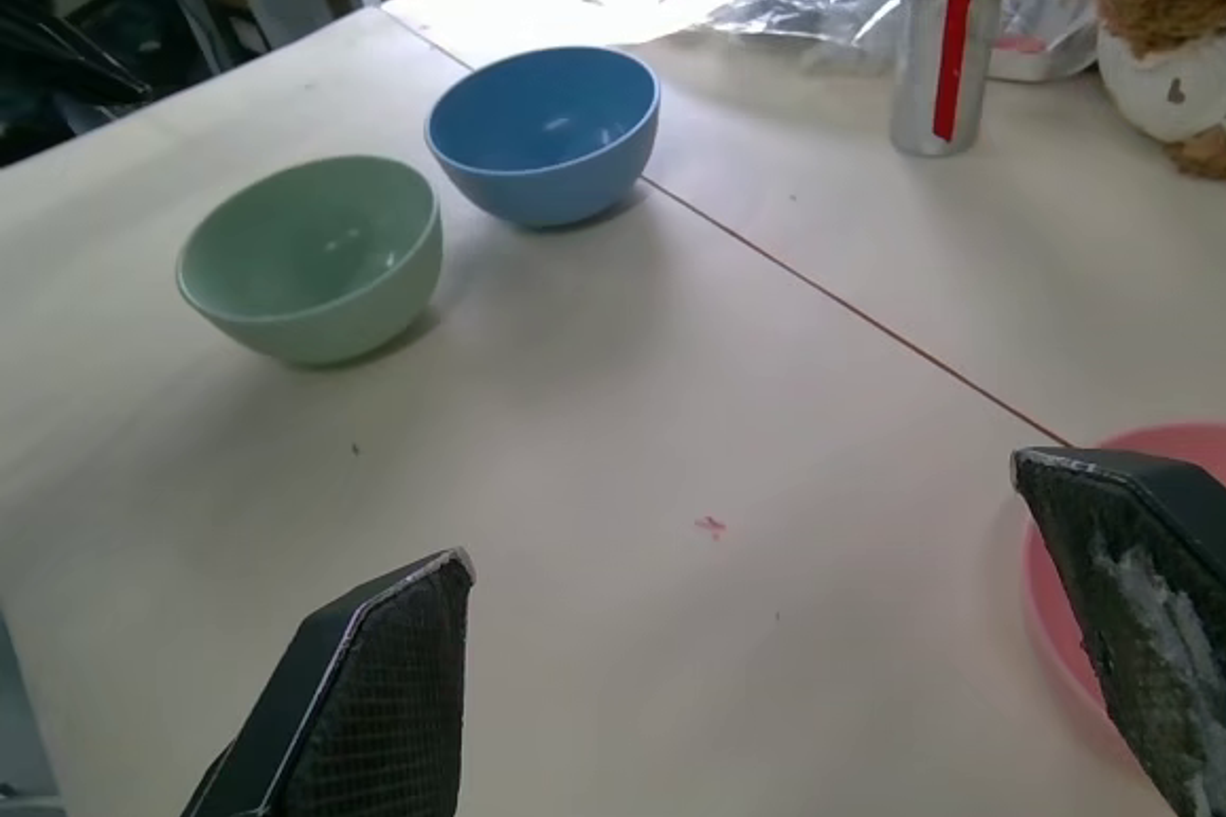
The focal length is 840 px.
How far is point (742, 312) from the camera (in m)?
0.414
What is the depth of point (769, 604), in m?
0.310
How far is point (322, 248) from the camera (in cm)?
45.3
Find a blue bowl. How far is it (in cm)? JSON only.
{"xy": [543, 136], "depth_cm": 51.2}
